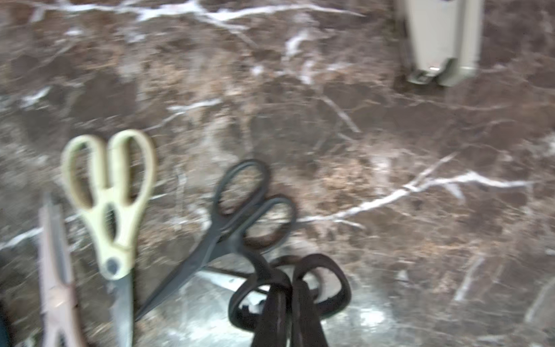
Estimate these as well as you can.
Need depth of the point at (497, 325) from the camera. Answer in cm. 17.8
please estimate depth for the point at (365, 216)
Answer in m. 0.187
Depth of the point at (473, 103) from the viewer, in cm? 17.3
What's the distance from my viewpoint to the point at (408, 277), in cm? 18.5
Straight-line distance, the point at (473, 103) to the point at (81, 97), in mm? 341
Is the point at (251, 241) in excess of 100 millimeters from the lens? yes
